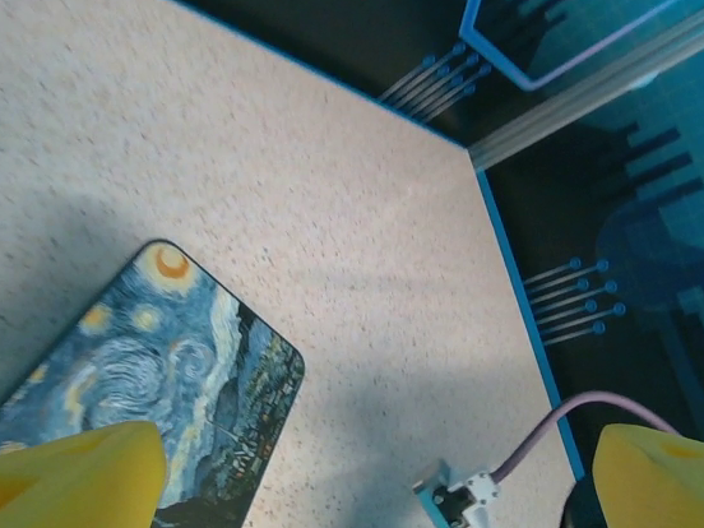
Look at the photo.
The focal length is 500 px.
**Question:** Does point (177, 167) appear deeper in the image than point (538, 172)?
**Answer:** No.

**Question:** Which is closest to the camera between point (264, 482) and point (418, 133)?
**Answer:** Point (264, 482).

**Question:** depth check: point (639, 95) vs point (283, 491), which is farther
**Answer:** Point (639, 95).

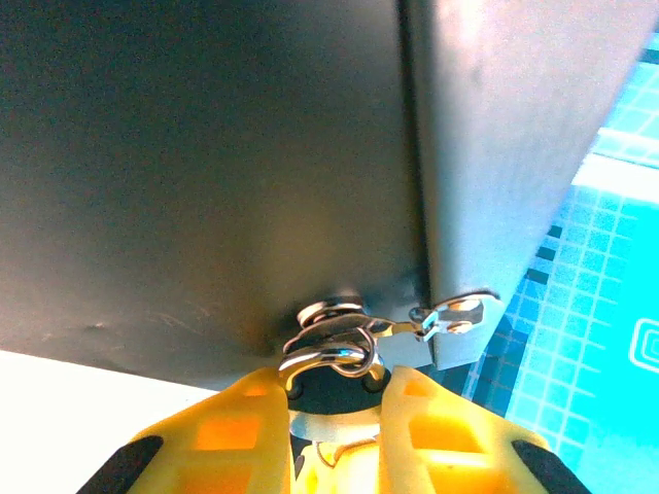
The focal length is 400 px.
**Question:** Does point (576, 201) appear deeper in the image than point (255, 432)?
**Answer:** Yes.

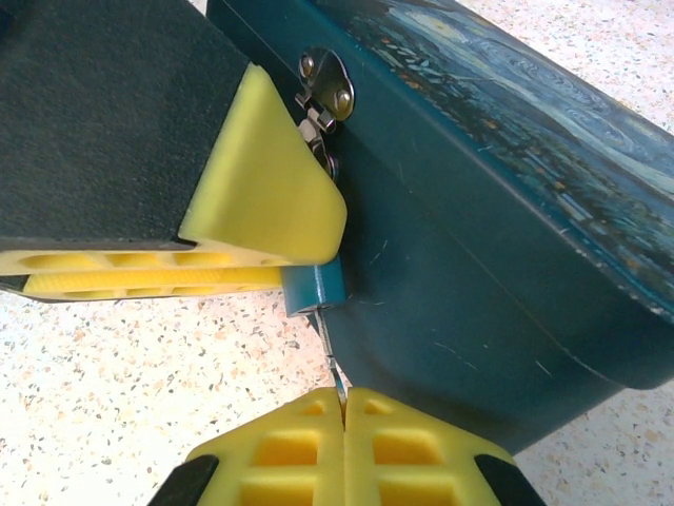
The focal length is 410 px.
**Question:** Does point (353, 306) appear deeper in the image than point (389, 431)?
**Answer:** Yes.

